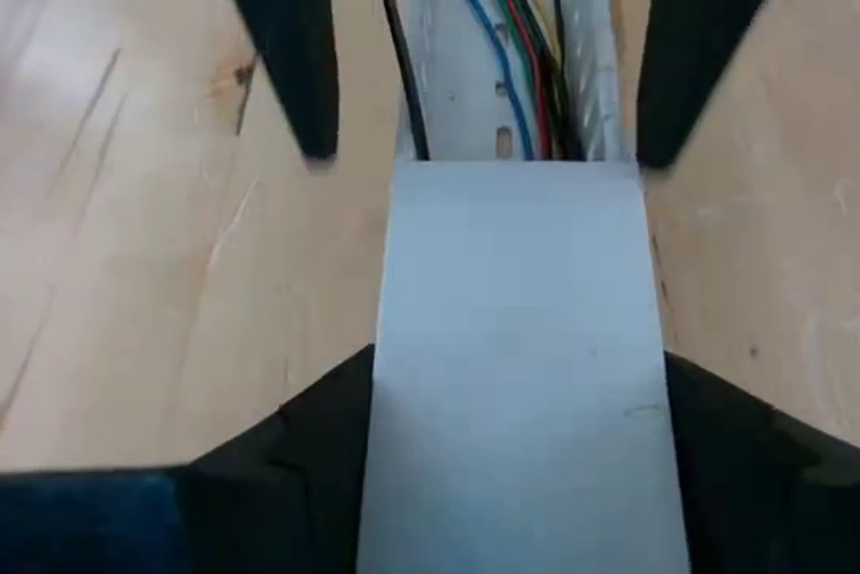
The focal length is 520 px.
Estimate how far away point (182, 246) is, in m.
0.154
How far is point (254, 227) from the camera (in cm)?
15.7
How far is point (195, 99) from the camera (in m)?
0.176
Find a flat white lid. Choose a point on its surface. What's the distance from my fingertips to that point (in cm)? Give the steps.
Where the fingertips would meet: at (517, 378), depth ~ 10.9 cm
Flat white lid: at (516, 367), depth ~ 8.3 cm
Ahead = object depth - fingertip depth = 8.3 - 10.9 = -2.6 cm
Right of the fingertips ~ -0.3 cm
Down from the fingertips ~ -0.6 cm
Distance = sqrt(ahead**2 + right**2 + down**2) = sqrt((-2.6)**2 + (-0.3)**2 + (-0.6)**2) = 2.7 cm
